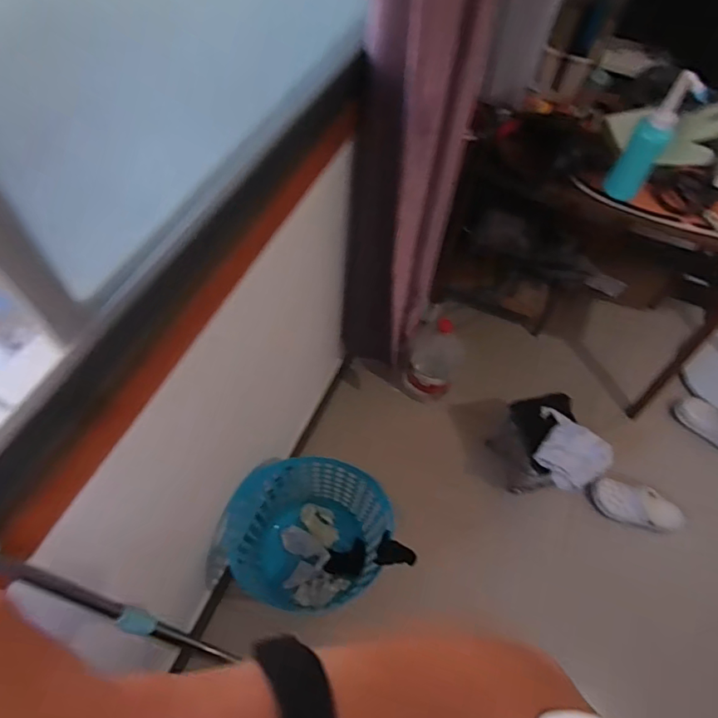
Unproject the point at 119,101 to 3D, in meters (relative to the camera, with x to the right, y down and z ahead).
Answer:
(-0.233, -0.250, 0.489)

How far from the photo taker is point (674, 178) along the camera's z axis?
3.659ft

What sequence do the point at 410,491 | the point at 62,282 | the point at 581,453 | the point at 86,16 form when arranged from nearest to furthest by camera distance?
the point at 86,16, the point at 62,282, the point at 581,453, the point at 410,491

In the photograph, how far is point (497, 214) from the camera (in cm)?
152.5

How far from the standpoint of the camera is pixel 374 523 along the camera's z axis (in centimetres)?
136.9

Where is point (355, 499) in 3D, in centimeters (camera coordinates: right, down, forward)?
(-1.1, 39.7, 142.2)

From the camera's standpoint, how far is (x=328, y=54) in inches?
30.67

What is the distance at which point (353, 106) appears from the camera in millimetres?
888

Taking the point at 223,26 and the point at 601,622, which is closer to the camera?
the point at 223,26

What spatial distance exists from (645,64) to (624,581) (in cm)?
143.8

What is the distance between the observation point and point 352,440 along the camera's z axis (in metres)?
1.88

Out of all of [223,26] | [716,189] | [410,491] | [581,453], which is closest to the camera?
[223,26]

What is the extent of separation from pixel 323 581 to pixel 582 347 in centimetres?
133.9

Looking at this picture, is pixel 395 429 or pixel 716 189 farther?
pixel 395 429

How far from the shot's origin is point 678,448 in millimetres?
1913

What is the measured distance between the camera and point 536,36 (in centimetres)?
115.0

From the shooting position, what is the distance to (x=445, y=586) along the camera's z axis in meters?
1.77

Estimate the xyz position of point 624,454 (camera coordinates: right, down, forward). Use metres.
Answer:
(1.045, 0.378, 1.975)

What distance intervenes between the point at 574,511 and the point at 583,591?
240 millimetres

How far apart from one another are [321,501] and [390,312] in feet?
2.01

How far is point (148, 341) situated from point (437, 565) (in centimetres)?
150.4

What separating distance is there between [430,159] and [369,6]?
0.864ft

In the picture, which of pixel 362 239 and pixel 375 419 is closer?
pixel 362 239
